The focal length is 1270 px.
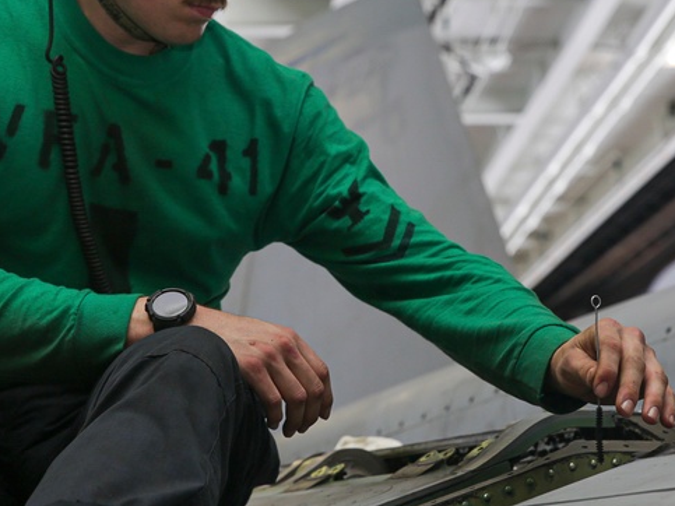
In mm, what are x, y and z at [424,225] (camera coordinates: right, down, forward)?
(125, -40, 1861)

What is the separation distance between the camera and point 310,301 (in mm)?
3969

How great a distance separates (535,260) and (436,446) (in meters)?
12.4

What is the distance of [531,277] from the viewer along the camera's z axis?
14.1 metres

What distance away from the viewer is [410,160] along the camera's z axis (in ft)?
13.5

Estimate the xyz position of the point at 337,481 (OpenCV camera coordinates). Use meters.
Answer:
(0.00, 0.37, 2.07)

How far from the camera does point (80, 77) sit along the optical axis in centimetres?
169

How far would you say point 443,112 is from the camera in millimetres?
4164

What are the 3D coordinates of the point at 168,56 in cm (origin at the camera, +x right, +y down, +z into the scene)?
(-23, -27, 175)

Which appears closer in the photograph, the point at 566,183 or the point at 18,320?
the point at 18,320

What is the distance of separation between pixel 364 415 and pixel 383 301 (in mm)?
2055

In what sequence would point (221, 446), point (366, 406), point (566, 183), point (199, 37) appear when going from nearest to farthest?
point (221, 446)
point (199, 37)
point (366, 406)
point (566, 183)

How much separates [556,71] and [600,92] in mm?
343

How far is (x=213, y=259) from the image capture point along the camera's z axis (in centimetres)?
175

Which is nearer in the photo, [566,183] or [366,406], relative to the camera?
[366,406]

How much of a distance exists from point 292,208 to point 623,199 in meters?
10.0

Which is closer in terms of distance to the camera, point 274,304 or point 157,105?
point 157,105

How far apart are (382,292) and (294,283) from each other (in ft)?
7.05

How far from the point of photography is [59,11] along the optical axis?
5.70 ft

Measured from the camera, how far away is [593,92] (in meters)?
9.24

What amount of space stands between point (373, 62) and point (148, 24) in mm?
2688

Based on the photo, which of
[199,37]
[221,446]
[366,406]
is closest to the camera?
[221,446]

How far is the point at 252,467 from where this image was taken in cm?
149
